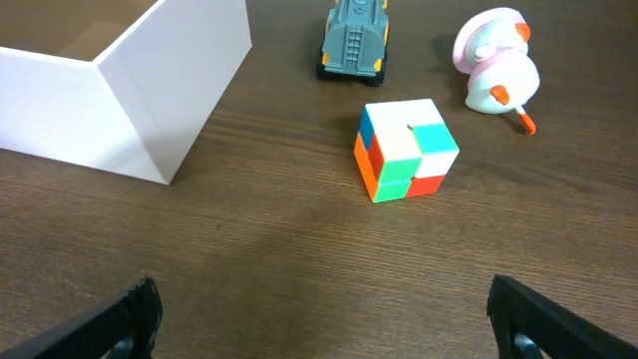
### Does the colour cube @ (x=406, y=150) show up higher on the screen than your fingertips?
Yep

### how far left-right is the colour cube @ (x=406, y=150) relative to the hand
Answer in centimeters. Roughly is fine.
6cm to the right

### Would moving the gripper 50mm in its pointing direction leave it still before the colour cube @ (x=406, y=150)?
Yep

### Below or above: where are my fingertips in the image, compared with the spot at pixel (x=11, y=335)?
Above

